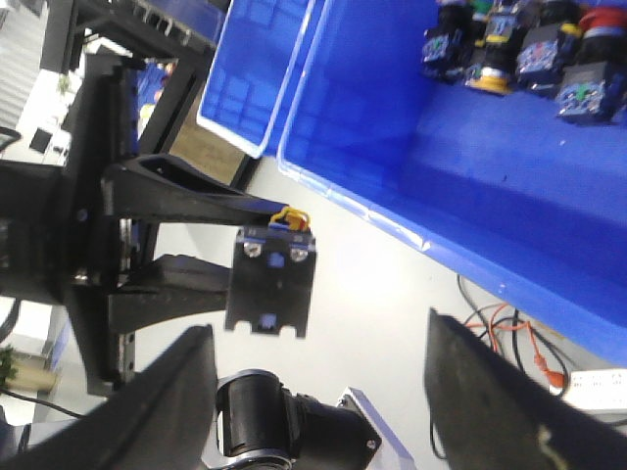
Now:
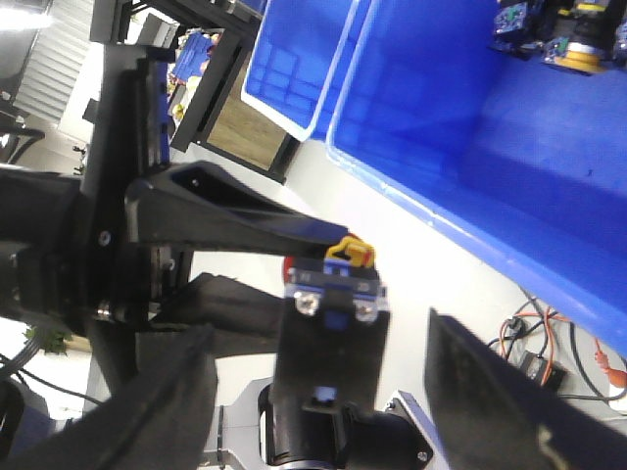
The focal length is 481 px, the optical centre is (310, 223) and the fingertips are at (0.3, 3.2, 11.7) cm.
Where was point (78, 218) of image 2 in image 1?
[60, 197]
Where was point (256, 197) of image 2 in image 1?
[211, 182]
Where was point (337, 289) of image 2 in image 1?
[276, 239]
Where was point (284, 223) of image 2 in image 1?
[236, 201]
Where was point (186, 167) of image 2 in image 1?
[153, 157]
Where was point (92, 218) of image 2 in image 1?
[72, 197]
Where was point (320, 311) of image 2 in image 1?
[263, 254]
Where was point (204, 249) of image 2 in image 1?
[169, 220]
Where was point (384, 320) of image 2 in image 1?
[312, 258]
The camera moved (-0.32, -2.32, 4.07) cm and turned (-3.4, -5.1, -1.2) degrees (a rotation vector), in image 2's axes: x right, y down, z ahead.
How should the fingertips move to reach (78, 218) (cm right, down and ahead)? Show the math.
Same point in image 1: (60, 197)
Lens distortion: small
With the camera's turn undone = (60, 197) rotated by (3.4, 5.1, 1.2) degrees = (112, 165)
Shift in y = 165 - 218 = -53 px
Pixels from centre = 165 - 223 = -58 px
Depth = (focal length * move down - pixels from centre * move ahead) / shift = (481 * (-2.32) - (-58) * 4.07) / (-53) = (-1115.92 - (-236.06)) / (-53) = -879.86 / (-53) = 16.6 cm
Right of the camera = (x - centre x) * depth / focal length = (78 - 310) * 16.6 / 481 = -8.0 cm
Down from the camera = (y - centre y) * depth / focal length = (218 - 223) * 16.6 / 481 = -0.2 cm
From the fingertips = (right, down, depth) - fingertips = (-8.0, -0.2, 16.6) - (0.3, 3.2, 11.7) = (-8.3, -3.4, 4.9) cm
Between the fingers? no
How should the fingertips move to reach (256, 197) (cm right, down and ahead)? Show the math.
Same point in image 1: (211, 182)
Lens distortion: small
With the camera's turn undone = (211, 182) rotated by (3.4, 5.1, 1.2) degrees = (256, 152)
Shift in y = 152 - 197 = -45 px
Pixels from centre = 152 - 223 = -71 px
Depth = (focal length * move down - pixels from centre * move ahead) / shift = (481 * (-2.32) - (-71) * 4.07) / (-45) = (-1115.92 - (-288.97)) / (-45) = -826.95 / (-45) = 18.4 cm
Right of the camera = (x - centre x) * depth / focal length = (256 - 310) * 18.4 / 481 = -2.1 cm
Down from the camera = (y - centre y) * depth / focal length = (197 - 223) * 18.4 / 481 = -1.0 cm
From the fingertips = (right, down, depth) - fingertips = (-2.1, -1.0, 18.4) - (0.3, 3.2, 11.7) = (-2.4, -4.2, 6.7) cm
Between the fingers? no
